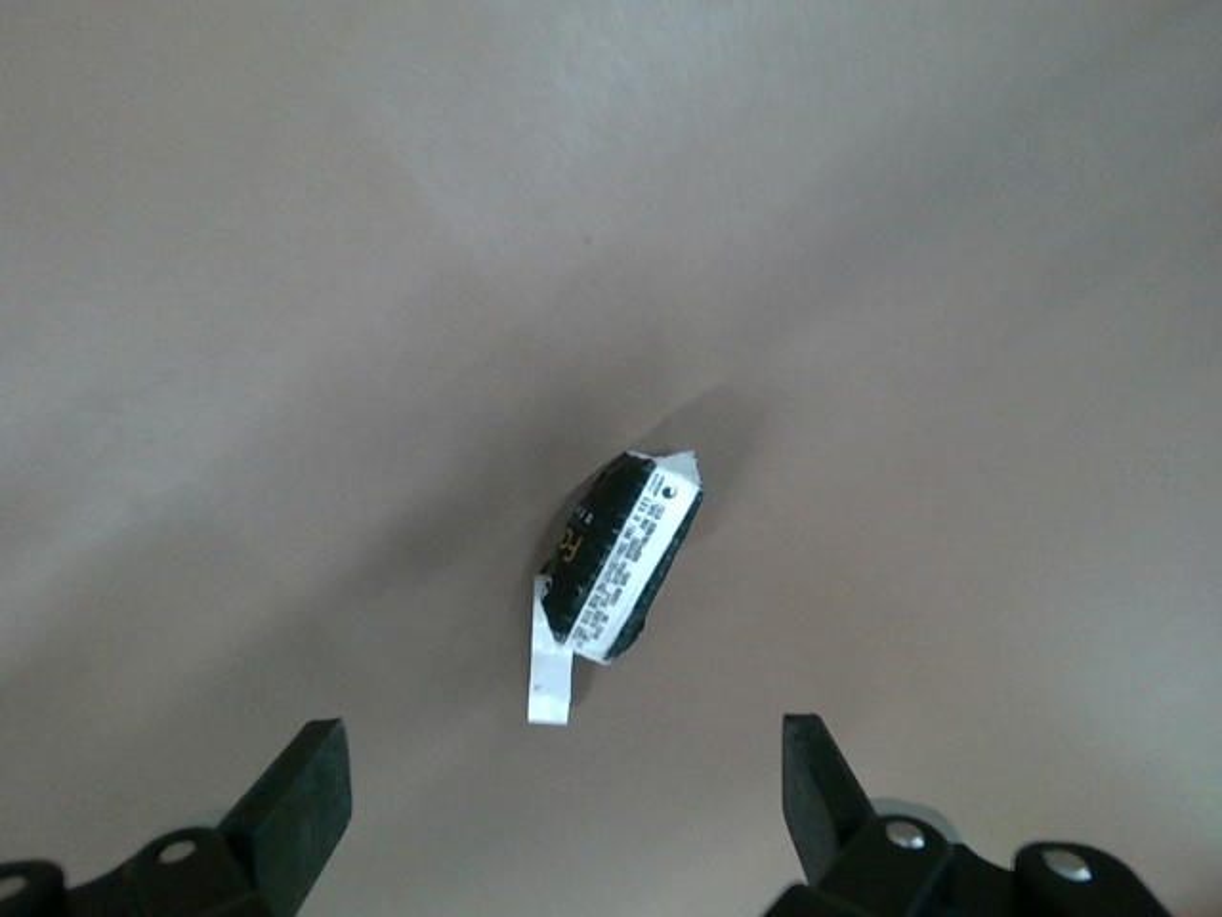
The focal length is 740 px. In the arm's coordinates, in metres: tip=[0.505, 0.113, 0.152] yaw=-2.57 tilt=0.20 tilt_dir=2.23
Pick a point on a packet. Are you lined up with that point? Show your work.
Packet: pixel (619, 554)
Spot straight below the gripper: (578, 504)
Gap right in the picture ≈ 0.015 m
Gap up in the picture ≈ -0.011 m
Picture right, in the arm's axes = (cos(yaw), sin(yaw)) = (cos(-2.57), sin(-2.57)) = (-0.841, -0.541)
Picture up, in the arm's axes = (-sin(yaw), cos(yaw)) = (0.541, -0.841)
Move = gap right × picture right + gap up × picture up = 0.015 × (-0.841, -0.541) + (-0.011) × (0.541, -0.841) = (-0.019, 0.001) m
Goal = tip + move = (0.505, 0.113) + (-0.019, 0.001) = (0.486, 0.114) m
Distance to move = √((-0.019)² + 0.001²) = 0.019 m
Lined up (within 0.02 m)? 0.019 < 0.02, so yes
